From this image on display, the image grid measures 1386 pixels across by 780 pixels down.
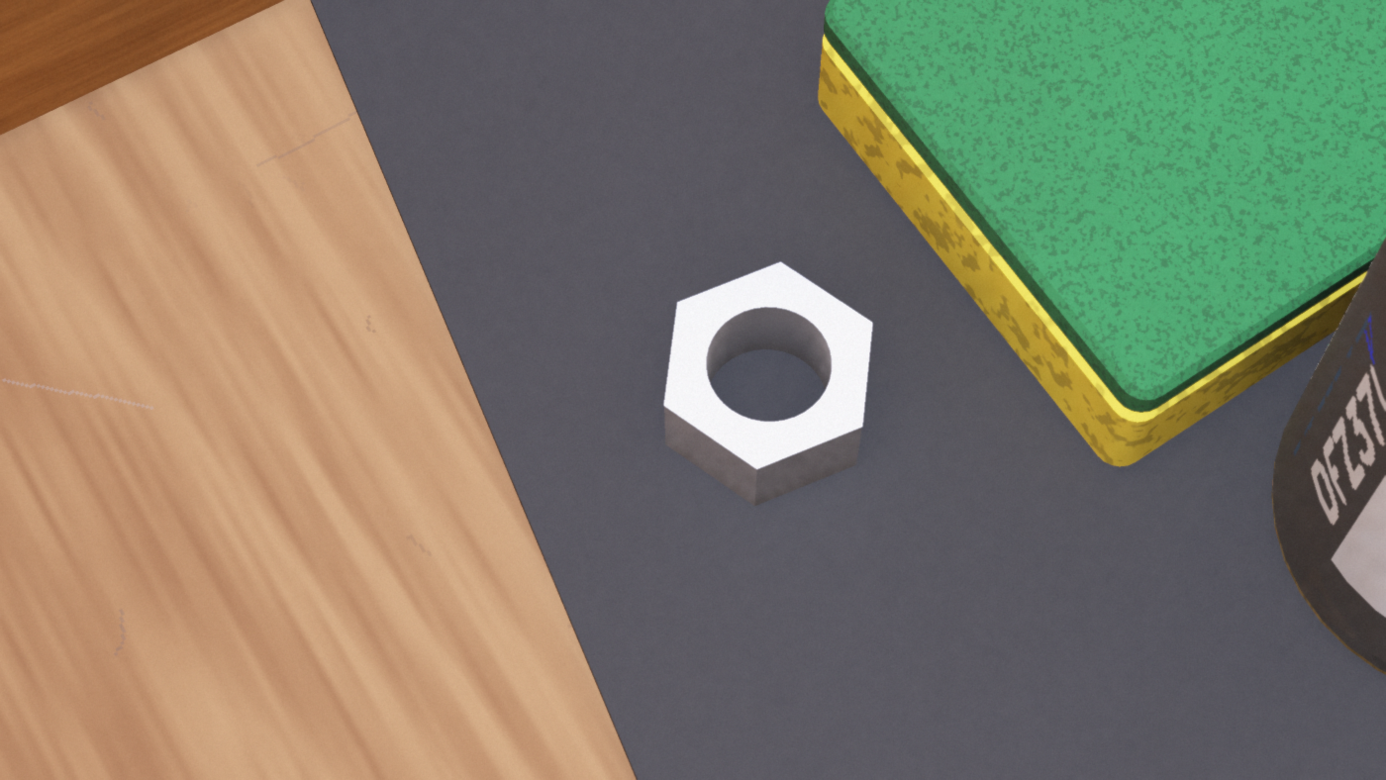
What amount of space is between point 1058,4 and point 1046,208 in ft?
0.101

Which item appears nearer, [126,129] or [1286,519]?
[1286,519]

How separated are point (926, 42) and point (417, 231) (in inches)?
2.96

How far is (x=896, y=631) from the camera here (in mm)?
340

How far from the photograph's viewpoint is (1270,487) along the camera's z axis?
0.348 metres

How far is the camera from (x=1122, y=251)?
1.095 feet

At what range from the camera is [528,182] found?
1.203 feet

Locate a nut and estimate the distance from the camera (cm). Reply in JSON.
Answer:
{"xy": [780, 326], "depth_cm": 34.9}

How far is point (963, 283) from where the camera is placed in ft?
1.171

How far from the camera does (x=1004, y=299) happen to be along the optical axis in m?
0.347

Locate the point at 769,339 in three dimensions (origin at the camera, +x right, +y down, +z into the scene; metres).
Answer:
(0.010, -0.007, 0.353)

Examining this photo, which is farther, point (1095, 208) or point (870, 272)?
point (870, 272)

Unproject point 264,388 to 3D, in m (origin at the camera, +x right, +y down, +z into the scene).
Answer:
(-0.058, 0.000, 0.357)

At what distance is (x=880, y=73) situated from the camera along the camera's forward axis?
34.4 centimetres

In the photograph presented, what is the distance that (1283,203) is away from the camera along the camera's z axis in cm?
33.7

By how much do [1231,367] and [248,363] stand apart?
0.432 feet

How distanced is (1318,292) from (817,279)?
68 mm

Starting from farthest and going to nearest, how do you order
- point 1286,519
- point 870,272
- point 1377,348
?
1. point 870,272
2. point 1286,519
3. point 1377,348
